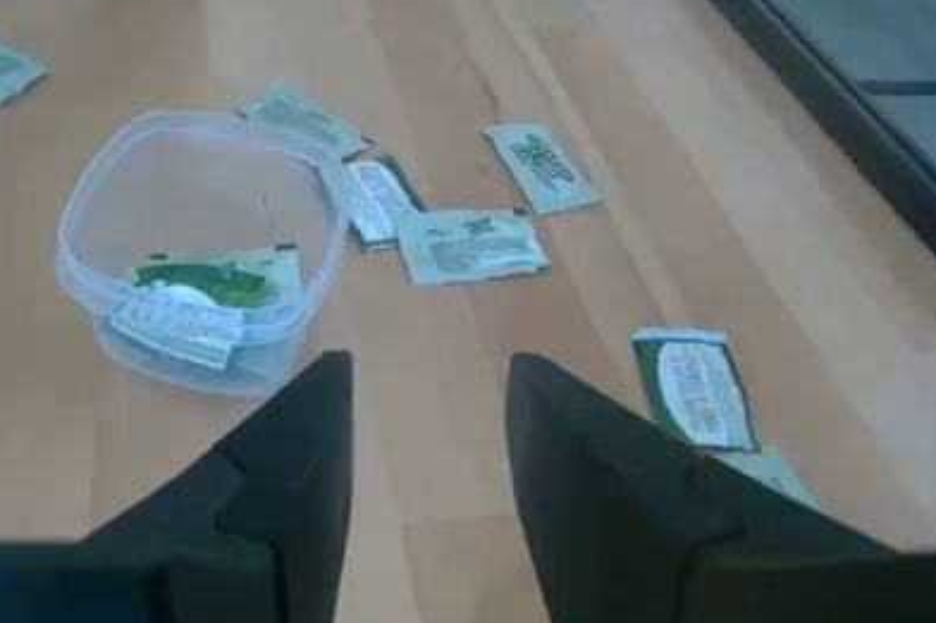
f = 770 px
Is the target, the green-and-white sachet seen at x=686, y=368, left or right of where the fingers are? right
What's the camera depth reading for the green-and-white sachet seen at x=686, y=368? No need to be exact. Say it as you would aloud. thirty centimetres
